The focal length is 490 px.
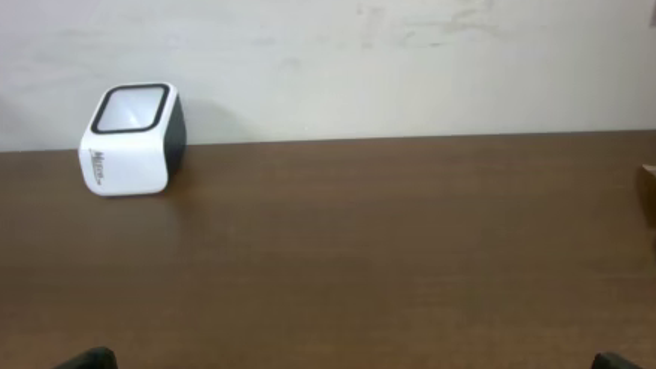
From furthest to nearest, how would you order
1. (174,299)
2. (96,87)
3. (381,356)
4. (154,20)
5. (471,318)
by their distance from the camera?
(96,87) → (154,20) → (174,299) → (471,318) → (381,356)

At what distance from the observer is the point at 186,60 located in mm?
605

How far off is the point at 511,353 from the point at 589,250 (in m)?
0.14

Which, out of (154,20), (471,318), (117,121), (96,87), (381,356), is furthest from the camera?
(96,87)

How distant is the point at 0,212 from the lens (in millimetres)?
523

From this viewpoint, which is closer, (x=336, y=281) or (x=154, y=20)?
(x=336, y=281)

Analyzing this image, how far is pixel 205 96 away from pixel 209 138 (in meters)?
0.06

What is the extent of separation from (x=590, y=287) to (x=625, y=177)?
0.20 m

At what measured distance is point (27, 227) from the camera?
493 mm

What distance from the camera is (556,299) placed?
0.34 metres

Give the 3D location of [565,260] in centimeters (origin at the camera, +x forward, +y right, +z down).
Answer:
(38.1, 19.3, 6.2)

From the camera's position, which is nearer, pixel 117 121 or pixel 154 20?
pixel 117 121

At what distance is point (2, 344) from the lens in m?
0.35

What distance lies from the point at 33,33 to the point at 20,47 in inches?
1.08

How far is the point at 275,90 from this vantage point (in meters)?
0.61

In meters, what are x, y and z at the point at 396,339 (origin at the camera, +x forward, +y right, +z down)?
(0.322, 0.047, 0.105)

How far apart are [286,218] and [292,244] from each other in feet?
0.15

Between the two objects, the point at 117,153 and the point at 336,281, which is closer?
the point at 336,281

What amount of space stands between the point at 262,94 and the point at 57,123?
0.28 m

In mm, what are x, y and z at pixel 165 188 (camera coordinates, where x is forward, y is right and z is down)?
(542, -178, 5)

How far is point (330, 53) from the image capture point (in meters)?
0.59

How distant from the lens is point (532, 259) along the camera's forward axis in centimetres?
38.6

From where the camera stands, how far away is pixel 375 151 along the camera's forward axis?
0.59 meters
